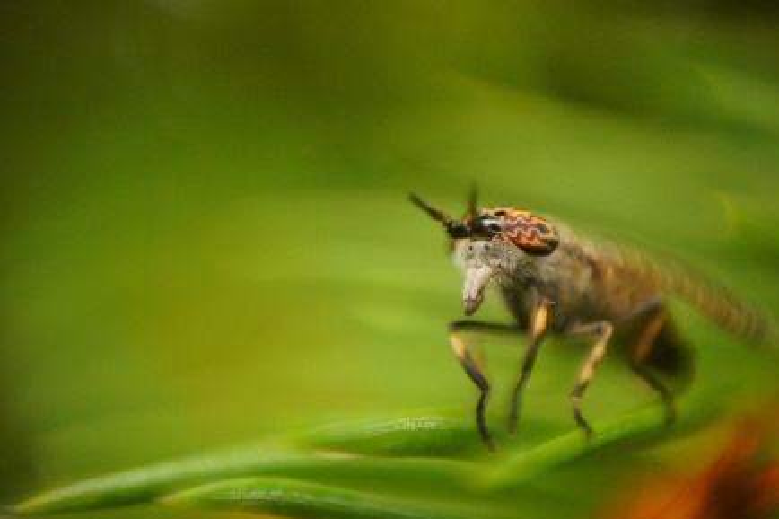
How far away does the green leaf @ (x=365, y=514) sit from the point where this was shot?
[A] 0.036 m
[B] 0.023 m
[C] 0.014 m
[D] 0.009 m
[A]
